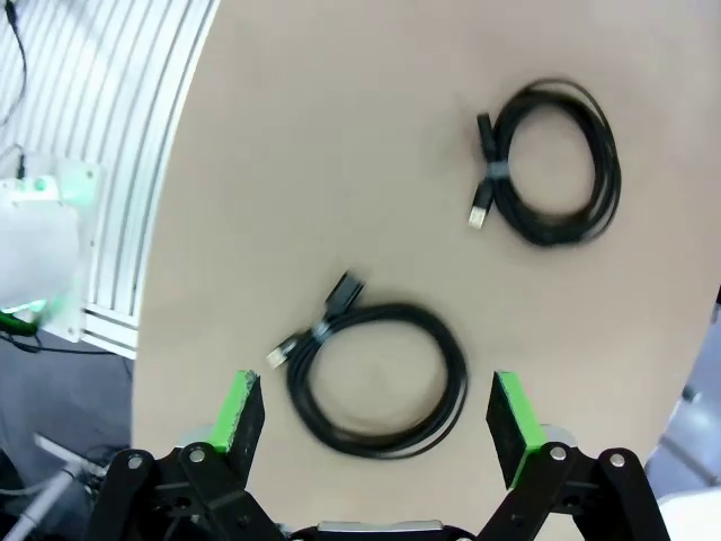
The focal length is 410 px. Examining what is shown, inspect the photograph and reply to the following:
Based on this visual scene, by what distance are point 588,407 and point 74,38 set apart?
0.793 metres

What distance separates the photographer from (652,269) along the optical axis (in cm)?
33.8

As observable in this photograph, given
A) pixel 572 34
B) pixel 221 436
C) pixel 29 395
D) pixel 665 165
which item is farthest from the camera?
pixel 29 395

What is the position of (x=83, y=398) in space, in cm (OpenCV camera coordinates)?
(-106.2, 45.0, 126.2)

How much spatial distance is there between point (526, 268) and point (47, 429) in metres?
1.868

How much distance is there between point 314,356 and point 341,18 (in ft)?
0.913

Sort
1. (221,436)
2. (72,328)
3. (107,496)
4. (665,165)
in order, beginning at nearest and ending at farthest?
(107,496) → (221,436) → (665,165) → (72,328)

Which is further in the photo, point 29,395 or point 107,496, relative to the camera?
point 29,395

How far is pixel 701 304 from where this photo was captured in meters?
0.350

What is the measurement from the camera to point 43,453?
1.302 meters

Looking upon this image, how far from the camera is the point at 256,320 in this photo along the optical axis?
0.330 m

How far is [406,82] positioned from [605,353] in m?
0.316

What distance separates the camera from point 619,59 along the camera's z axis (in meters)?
0.294

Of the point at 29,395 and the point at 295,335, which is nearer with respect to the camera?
the point at 295,335

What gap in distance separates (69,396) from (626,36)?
6.044 ft

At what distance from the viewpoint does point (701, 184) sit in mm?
321

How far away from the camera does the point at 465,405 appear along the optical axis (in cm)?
35.5

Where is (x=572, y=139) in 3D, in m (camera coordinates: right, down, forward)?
(0.186, -0.124, 0.309)

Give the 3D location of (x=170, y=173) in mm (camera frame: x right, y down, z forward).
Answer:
(-156, -89, 302)

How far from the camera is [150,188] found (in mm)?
442

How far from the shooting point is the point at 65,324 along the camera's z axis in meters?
0.451

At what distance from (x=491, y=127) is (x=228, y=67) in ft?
0.708

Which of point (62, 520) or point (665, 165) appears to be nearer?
point (665, 165)
